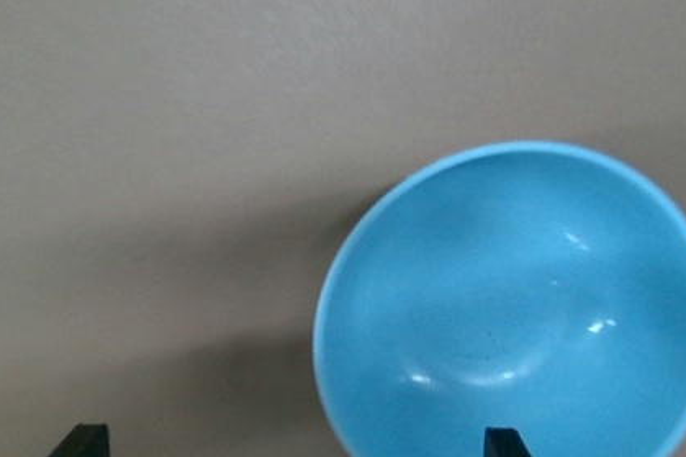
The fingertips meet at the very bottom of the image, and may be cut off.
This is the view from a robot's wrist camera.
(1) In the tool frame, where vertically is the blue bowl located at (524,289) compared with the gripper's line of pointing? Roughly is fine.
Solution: up by 20mm
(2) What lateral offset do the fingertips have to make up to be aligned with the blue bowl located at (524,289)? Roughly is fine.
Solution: right by 84mm
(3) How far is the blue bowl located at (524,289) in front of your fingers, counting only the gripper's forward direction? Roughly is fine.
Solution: 91mm
